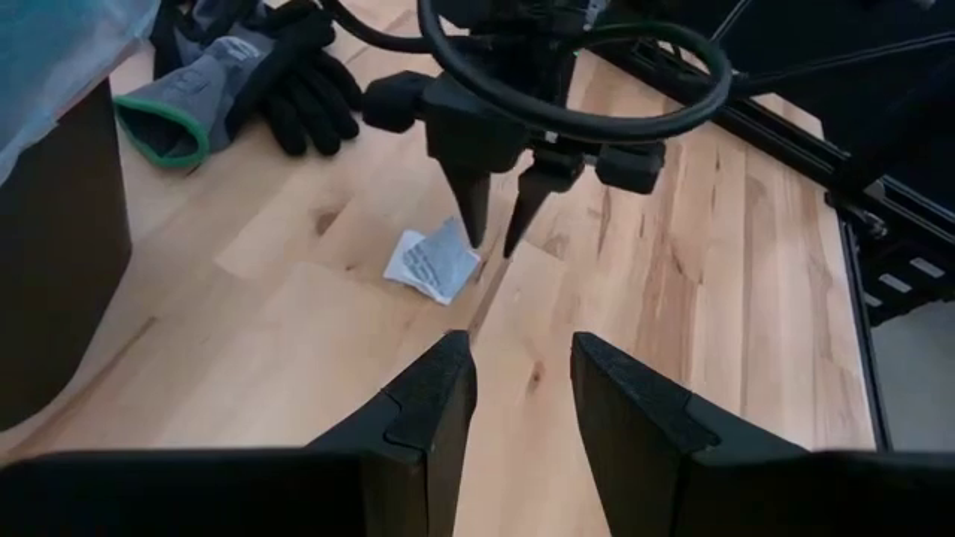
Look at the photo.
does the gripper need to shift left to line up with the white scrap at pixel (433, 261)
yes

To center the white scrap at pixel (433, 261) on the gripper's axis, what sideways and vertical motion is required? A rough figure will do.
left: 0.05m; down: 0.06m

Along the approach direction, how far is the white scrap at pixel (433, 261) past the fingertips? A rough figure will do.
0.24m

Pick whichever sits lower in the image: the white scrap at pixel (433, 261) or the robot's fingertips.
the robot's fingertips

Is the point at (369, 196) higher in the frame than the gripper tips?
yes

